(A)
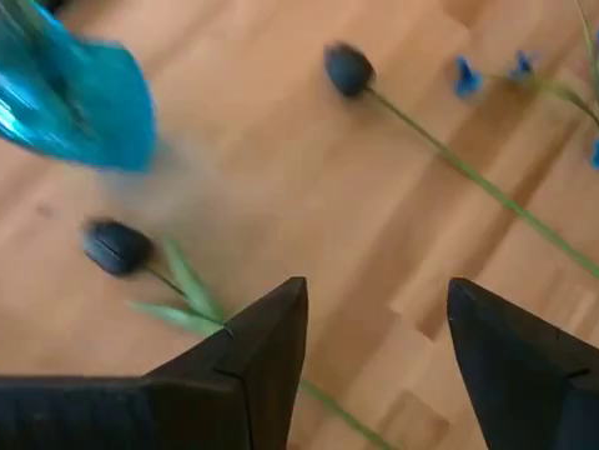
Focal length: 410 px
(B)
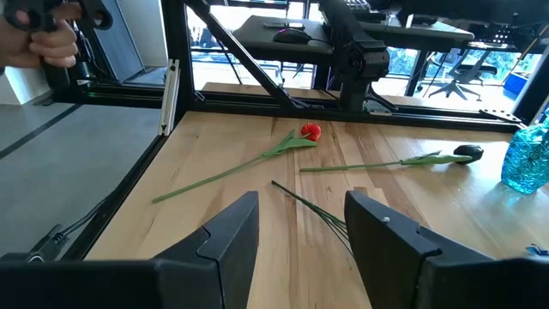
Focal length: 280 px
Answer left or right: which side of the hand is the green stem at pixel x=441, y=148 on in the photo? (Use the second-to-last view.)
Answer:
Right.
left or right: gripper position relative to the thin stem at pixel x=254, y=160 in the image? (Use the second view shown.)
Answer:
Right.
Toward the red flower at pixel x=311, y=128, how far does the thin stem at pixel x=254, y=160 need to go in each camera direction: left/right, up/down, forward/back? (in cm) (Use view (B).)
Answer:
10.0 cm to the right, then 5.7 cm up, then 5.2 cm forward.
